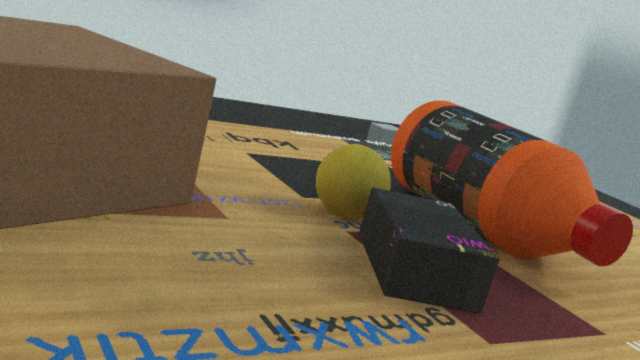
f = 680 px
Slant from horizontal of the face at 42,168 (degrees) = 90 degrees
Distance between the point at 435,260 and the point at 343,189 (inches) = 3 inches
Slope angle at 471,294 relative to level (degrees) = 90 degrees
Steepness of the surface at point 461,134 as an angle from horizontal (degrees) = 48 degrees
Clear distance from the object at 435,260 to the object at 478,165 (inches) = 1 inch
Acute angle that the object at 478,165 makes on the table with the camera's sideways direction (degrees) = 64 degrees
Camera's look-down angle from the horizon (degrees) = 15 degrees
